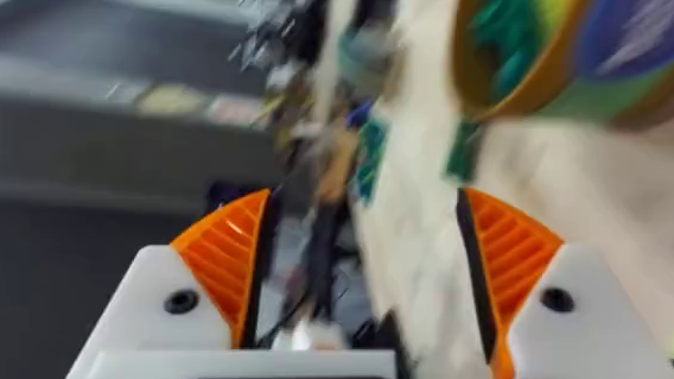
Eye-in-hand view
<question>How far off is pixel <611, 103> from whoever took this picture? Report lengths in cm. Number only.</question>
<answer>22.9</answer>
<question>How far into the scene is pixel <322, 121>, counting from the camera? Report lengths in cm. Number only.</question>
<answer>260.8</answer>
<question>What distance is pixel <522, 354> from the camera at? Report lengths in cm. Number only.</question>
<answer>12.8</answer>
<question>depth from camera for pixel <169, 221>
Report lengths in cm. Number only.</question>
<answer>409.1</answer>
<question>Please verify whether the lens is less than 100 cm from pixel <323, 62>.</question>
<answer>No.</answer>
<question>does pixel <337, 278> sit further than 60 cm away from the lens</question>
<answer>Yes.</answer>
